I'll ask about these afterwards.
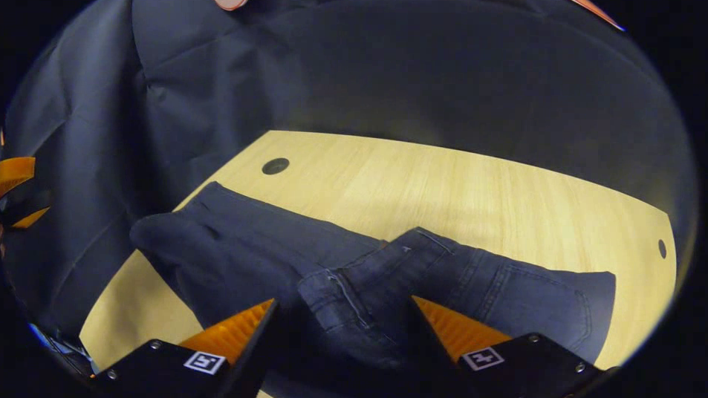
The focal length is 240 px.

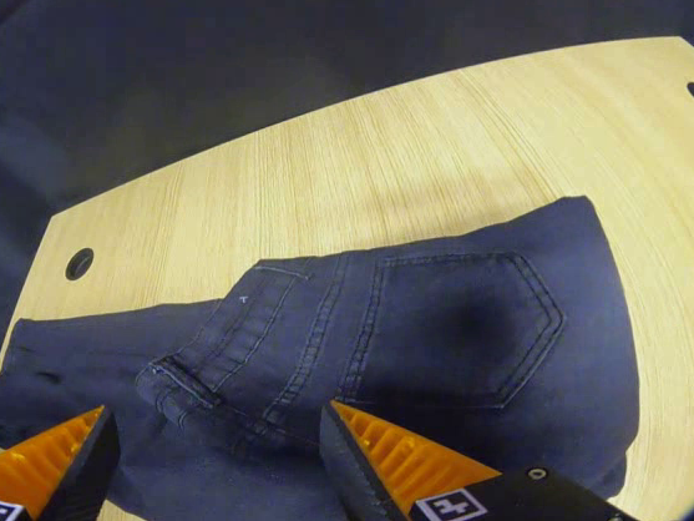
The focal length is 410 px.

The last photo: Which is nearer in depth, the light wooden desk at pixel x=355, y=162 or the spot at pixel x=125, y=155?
the light wooden desk at pixel x=355, y=162
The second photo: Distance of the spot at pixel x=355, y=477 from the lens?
~4.2 inches
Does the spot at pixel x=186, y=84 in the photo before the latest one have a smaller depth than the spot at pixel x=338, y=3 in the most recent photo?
no
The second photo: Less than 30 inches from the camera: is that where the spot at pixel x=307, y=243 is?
yes
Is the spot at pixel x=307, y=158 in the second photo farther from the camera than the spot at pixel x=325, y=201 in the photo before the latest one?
yes
